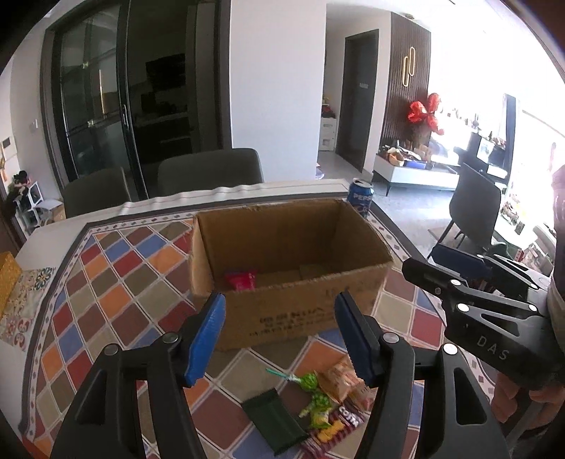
### Which is further into the scene, the open cardboard box located at (283,318) or the red snack packet located at (241,280)?
A: the open cardboard box
B: the red snack packet
B: the red snack packet

### From where this photo was taken, how far away is the point at (408,113)?
A: 77 inches
B: 161 inches
A: 77 inches

### Would you say the blue Pepsi can located at (360,198) lies more than 30 inches from where the camera is?
A: No
B: Yes
A: No

### I need to know which is nearer the camera, the dark green packet located at (274,420) or the point at (457,261).
A: the dark green packet located at (274,420)
B: the point at (457,261)
B: the point at (457,261)

### What distance is the point at (292,269) from the camera at?
A: 2 inches
B: 16 inches
C: 8 inches
D: 4 inches
B: 16 inches

### What depth would a depth sensor at the camera report for the point at (451,288)?
A: 4 inches
B: 12 inches
C: 5 inches
D: 8 inches
A: 4 inches

